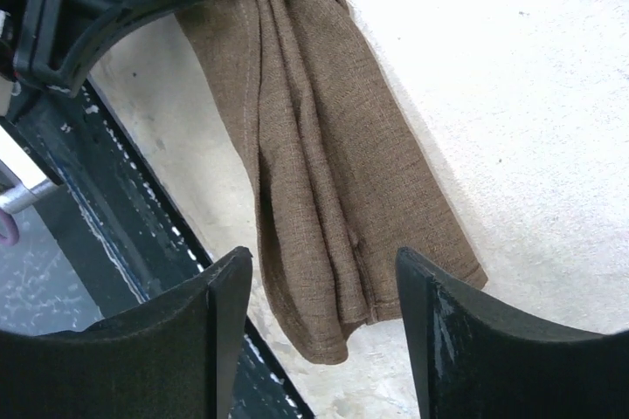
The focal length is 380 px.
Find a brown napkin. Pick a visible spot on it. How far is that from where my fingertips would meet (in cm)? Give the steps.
Where the fingertips would meet: pixel (323, 254), depth ≈ 15.0 cm
Brown napkin: pixel (352, 202), depth ≈ 21.9 cm
Ahead = object depth − fingertip depth = 21.9 − 15.0 = 6.9 cm
Right of the fingertips ≈ 1.6 cm
Down from the fingertips ≈ -2.3 cm
Distance = √(ahead² + right² + down²) = √(6.9² + 1.6² + (-2.3)²) = 7.4 cm
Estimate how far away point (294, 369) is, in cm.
26.5
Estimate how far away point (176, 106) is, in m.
0.255
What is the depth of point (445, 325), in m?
0.085
